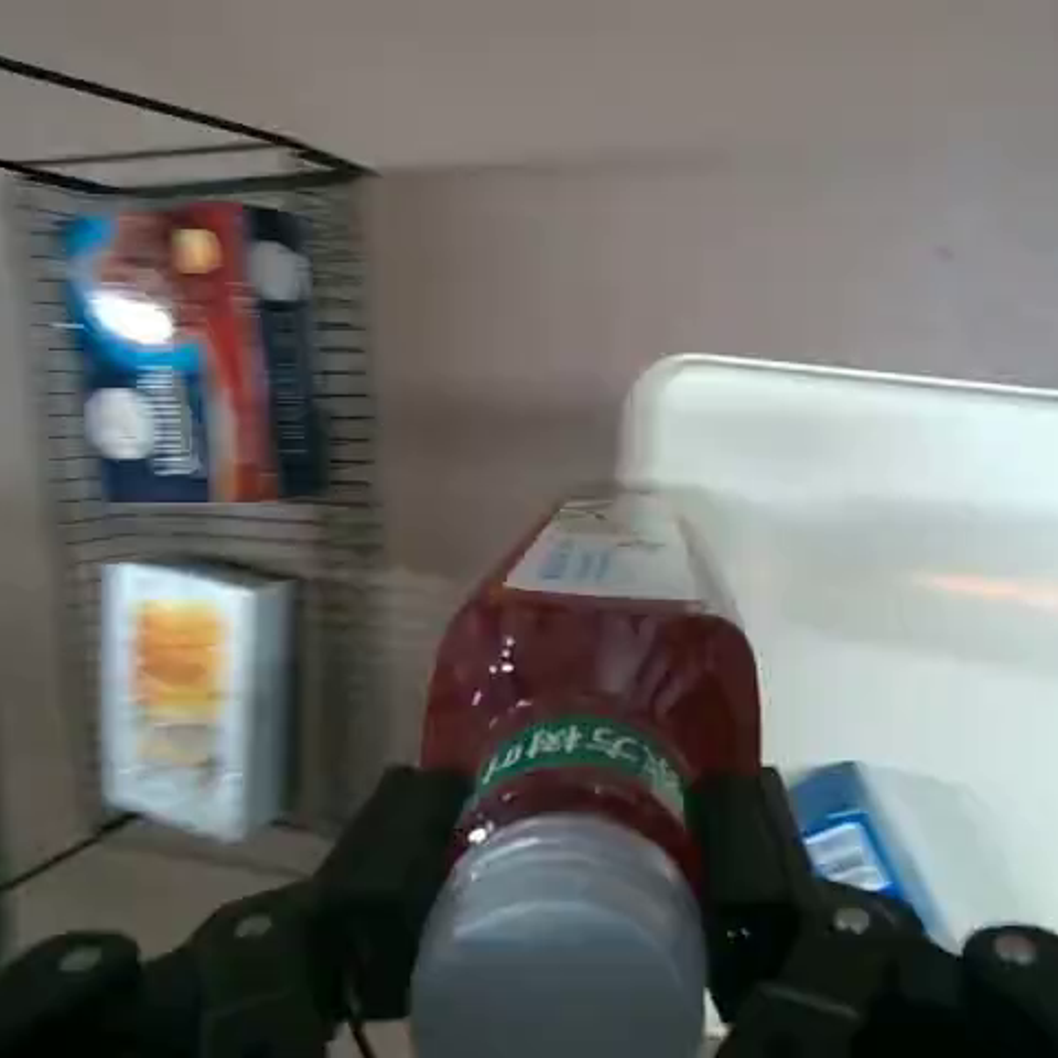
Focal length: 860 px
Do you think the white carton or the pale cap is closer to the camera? pale cap
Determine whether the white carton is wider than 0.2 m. no
